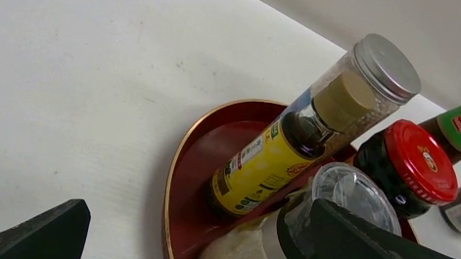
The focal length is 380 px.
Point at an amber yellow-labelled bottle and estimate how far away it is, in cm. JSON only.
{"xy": [305, 136], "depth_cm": 23.9}
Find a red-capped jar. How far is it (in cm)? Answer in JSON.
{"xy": [400, 157], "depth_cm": 24.7}
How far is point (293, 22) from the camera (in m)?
0.574
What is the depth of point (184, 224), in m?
0.296
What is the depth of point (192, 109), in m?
0.369
